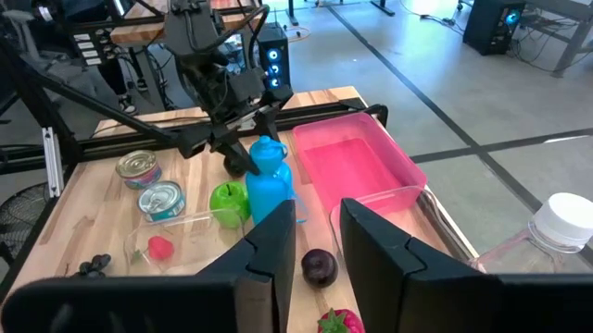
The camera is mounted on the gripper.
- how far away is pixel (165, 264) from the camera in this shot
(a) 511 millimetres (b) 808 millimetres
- (a) 511 millimetres
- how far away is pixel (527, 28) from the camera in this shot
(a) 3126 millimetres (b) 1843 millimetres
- (a) 3126 millimetres
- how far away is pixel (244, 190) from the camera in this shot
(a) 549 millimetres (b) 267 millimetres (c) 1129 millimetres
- (a) 549 millimetres
